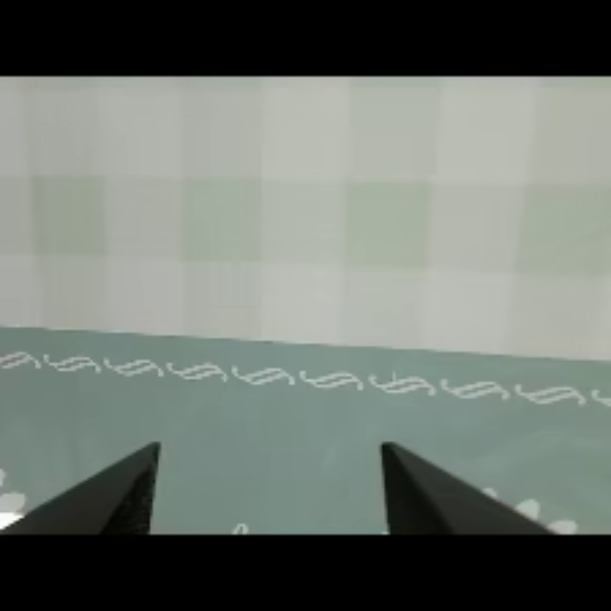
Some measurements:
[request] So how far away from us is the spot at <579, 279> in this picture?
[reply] 28.6 cm
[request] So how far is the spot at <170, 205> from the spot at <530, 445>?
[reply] 21.5 cm
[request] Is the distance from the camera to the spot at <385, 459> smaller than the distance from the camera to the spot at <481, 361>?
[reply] yes
